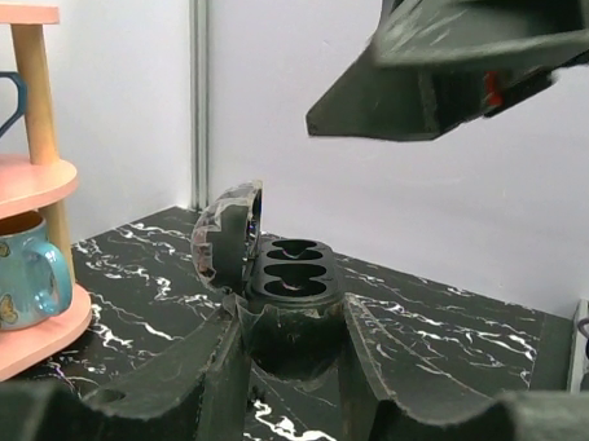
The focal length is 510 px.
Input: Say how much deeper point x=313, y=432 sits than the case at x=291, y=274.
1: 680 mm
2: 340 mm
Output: 2
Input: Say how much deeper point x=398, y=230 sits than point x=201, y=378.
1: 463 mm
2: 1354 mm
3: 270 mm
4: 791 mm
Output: 4
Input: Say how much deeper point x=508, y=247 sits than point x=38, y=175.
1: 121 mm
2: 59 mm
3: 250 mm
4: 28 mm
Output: 3
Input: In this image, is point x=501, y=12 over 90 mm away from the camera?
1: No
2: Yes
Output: 2
